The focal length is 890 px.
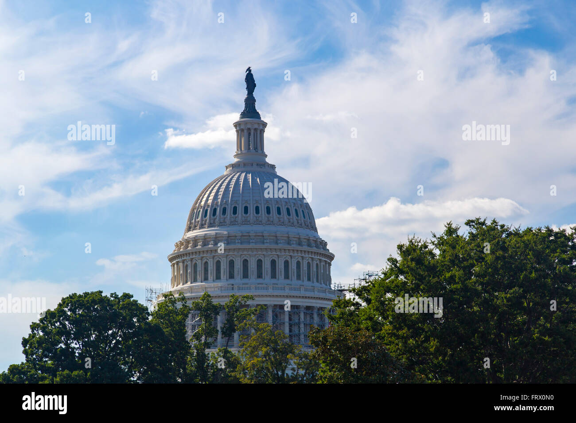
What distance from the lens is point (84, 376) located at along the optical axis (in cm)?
7806

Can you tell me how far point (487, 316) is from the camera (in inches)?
2672

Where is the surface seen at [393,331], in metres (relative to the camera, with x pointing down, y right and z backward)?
(9.22, 8.06, -68.44)

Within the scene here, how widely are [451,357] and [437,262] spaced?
30.8 ft

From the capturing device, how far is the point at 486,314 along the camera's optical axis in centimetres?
6812

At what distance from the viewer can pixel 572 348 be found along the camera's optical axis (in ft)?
225

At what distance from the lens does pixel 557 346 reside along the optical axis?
67.6 meters

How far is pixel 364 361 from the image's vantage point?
2512 inches

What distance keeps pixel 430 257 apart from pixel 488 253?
4947 mm

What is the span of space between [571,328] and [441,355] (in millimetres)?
11149

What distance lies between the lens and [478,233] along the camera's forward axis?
7900 centimetres

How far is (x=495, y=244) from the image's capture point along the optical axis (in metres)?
73.0

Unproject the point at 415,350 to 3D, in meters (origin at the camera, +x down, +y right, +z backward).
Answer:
(10.31, 9.46, -66.31)

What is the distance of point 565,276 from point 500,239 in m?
6.00

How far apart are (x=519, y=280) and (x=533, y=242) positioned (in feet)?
14.2

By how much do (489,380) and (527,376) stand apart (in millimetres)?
4276

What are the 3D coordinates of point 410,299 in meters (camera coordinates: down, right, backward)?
(6.79, 9.46, -69.00)

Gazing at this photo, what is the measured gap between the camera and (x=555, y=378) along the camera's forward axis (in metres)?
68.5
